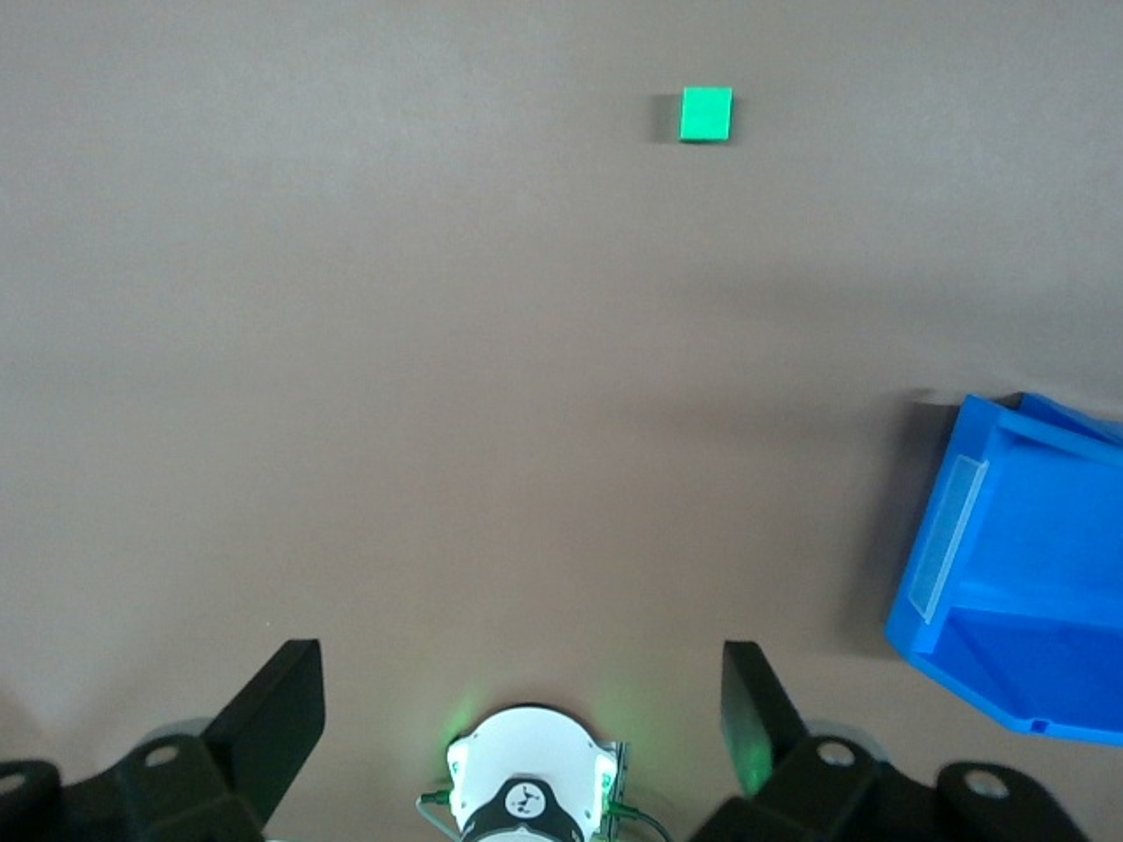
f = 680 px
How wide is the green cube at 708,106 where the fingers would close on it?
1.4 inches or so.
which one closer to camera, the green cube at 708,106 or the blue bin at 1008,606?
Closer: the green cube
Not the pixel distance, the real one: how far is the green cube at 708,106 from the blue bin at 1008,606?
My estimate is 21.8 inches.
